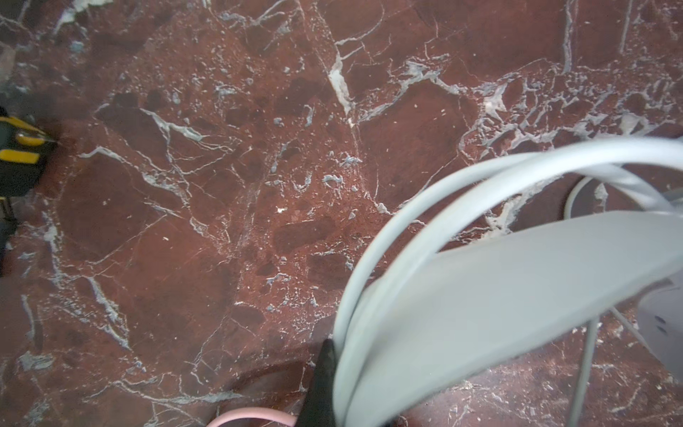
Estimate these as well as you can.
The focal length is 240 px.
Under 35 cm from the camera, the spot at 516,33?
yes

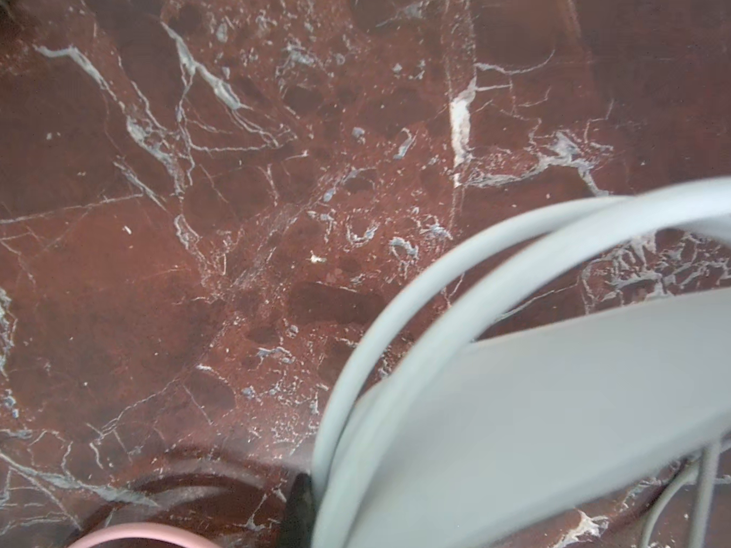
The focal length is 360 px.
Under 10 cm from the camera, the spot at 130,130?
no

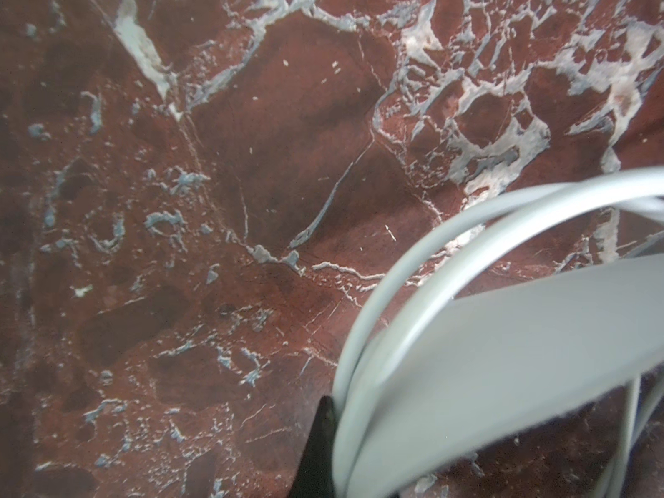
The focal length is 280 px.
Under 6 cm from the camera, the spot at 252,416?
no

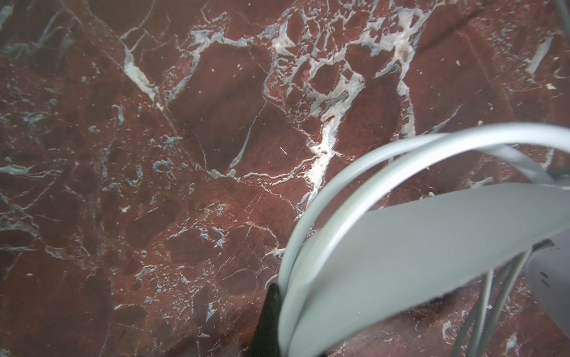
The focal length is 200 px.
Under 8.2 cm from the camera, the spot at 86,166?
no

